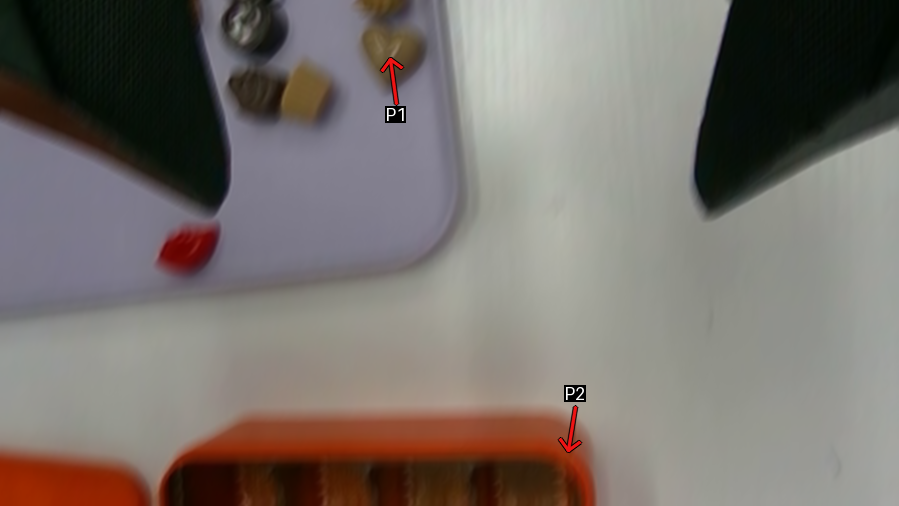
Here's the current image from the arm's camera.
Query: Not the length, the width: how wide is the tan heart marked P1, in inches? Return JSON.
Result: {"answer_in": 1.0}
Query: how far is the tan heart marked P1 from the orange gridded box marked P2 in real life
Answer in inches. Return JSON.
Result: {"answer_in": 7.3}
